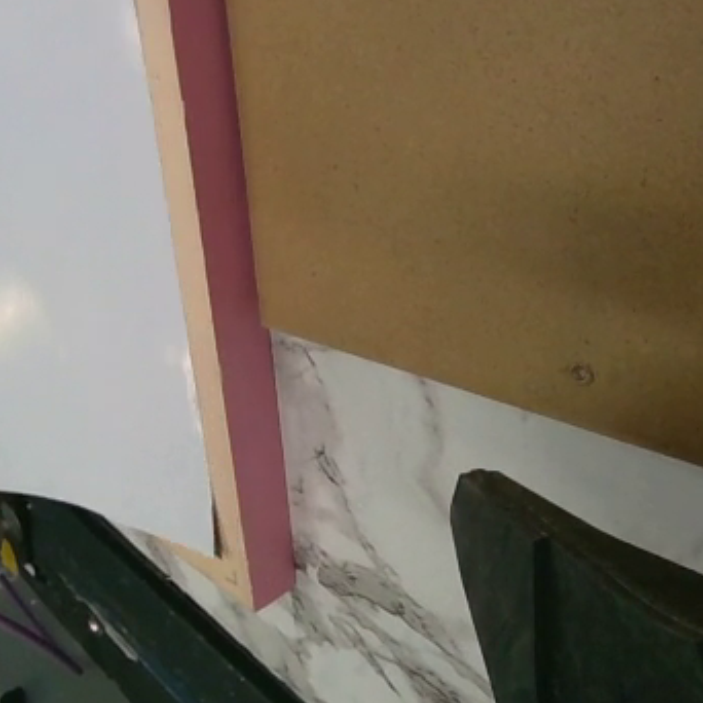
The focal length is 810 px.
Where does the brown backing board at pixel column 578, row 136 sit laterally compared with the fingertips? right 2.5 inches
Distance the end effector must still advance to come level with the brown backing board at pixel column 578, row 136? ~1.8 inches
